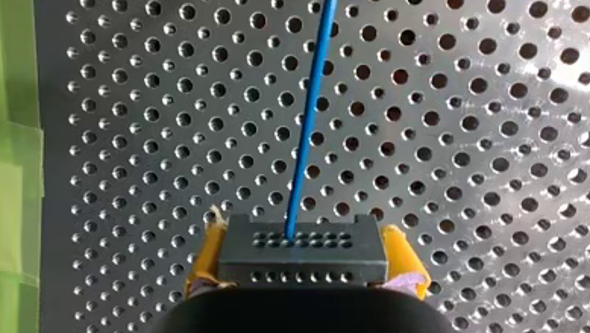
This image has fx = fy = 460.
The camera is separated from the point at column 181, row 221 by 289 mm.
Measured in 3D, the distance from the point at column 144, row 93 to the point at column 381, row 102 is 138 mm.
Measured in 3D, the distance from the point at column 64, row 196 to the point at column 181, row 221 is 80 mm.
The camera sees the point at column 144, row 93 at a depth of 272 mm.
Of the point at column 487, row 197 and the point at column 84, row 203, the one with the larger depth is the point at column 84, row 203.
